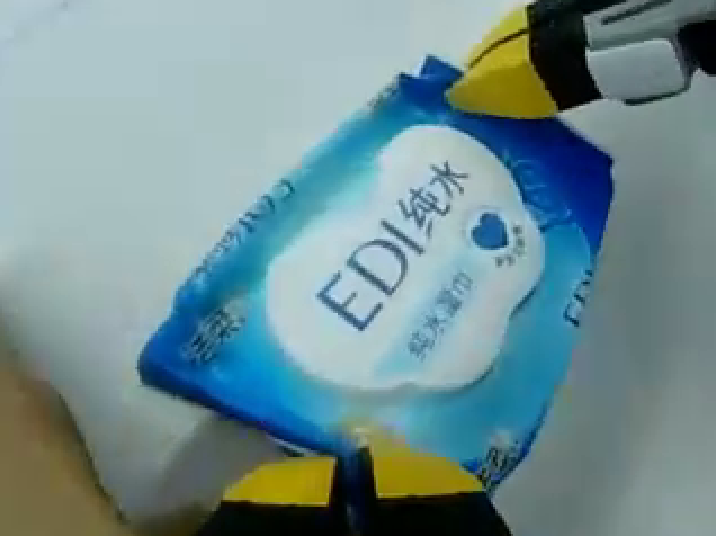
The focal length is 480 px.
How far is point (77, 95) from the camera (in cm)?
23.8
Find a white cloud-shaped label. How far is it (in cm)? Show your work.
Position in the image: (399, 287)
Endpoints: (337, 202), (495, 357)
Apparent size = sqrt((495 - 337)^2 + (357 - 202)^2) = 221 px
Physical size: about 7.3 cm
Distance = focal length * physical size / apparent size = 480 * 7.3 / 221 = 15.9 cm
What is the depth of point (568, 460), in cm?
17.8
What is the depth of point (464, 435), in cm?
13.0
